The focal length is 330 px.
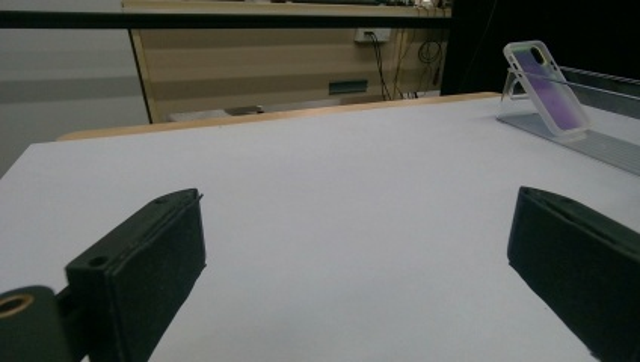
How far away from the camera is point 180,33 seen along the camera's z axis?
1.26 m

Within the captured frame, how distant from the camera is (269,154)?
353mm

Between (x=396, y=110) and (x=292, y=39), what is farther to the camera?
(x=292, y=39)

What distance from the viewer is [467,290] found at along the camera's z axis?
0.19m

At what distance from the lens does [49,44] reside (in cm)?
109.8

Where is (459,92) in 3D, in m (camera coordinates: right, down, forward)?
(0.639, -0.408, 1.503)

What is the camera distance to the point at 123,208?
0.26 metres

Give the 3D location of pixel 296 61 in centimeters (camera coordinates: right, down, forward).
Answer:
(-11.0, -54.4, 148.1)

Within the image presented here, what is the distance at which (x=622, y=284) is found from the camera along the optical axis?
0.06 m

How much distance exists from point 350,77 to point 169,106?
2.777 feet

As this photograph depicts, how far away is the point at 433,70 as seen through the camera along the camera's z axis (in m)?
1.78

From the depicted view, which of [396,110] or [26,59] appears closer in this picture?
[396,110]

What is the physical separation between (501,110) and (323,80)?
119.6 centimetres

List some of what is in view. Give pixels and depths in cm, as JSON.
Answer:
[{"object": "tray", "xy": [604, 147], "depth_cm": 37.2}, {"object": "case", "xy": [545, 85], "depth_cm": 41.0}]

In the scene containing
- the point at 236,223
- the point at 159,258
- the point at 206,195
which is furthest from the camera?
the point at 206,195

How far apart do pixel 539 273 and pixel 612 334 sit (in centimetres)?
1.9

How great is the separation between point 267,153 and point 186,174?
0.286ft

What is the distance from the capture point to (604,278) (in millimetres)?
67
